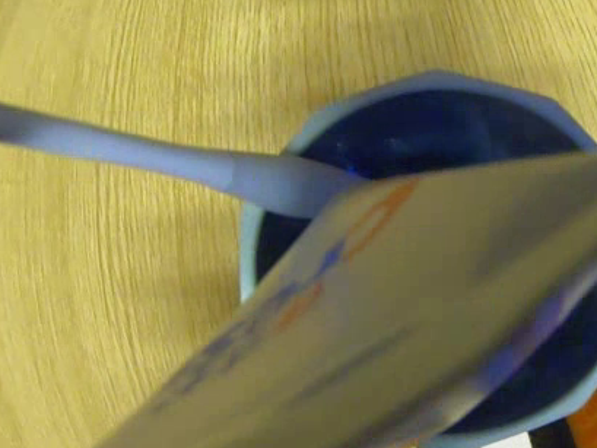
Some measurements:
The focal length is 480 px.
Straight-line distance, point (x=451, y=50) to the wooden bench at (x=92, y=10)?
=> 25.0 centimetres
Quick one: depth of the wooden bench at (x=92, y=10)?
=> 27.9 centimetres
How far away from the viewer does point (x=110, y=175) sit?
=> 25.5 centimetres
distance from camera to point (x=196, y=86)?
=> 24.7 centimetres
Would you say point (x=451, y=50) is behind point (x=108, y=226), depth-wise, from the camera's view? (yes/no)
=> no
